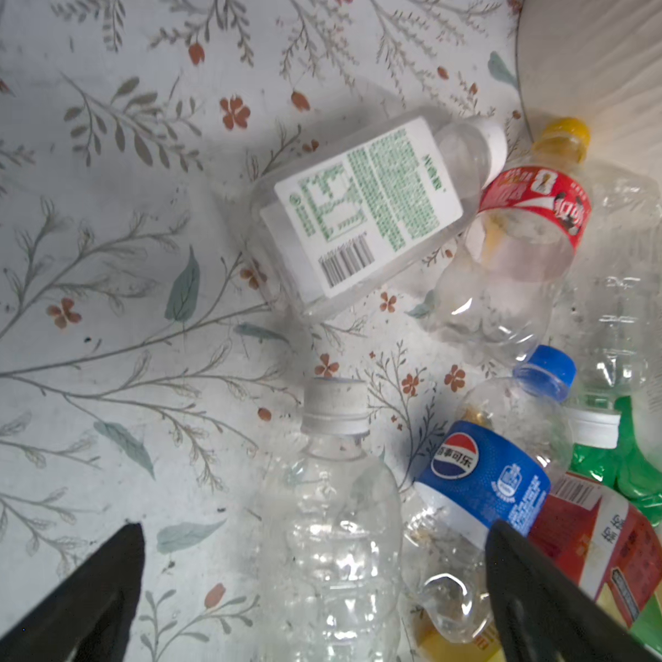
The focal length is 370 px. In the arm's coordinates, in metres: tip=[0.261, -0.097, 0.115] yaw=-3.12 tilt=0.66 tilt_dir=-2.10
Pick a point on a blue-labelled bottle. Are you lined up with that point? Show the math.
Blue-labelled bottle: pixel (479, 478)
Where the gripper would land if lowered vertically: (234, 456)
Offset right in the image ~ 0.112 m
Offset up in the image ~ -0.009 m
Image right, in the arm's axes = (cos(yaw), sin(yaw)) = (cos(-3.12), sin(-3.12)) = (-1.000, -0.022)
Image up, in the arm's axes = (-sin(yaw), cos(yaw)) = (0.022, -1.000)
Move = offset right * image right + offset up * image up = 0.112 * (-1.000, -0.022) + (-0.009) * (0.022, -1.000) = (-0.112, 0.007) m
Target = tip + move = (0.261, -0.097) + (-0.112, 0.007) = (0.149, -0.090) m
Length of the move = sqrt((-0.112)**2 + 0.007**2) = 0.112 m
Lined up (within 0.02 m)? 0.112 >= 0.02, so no
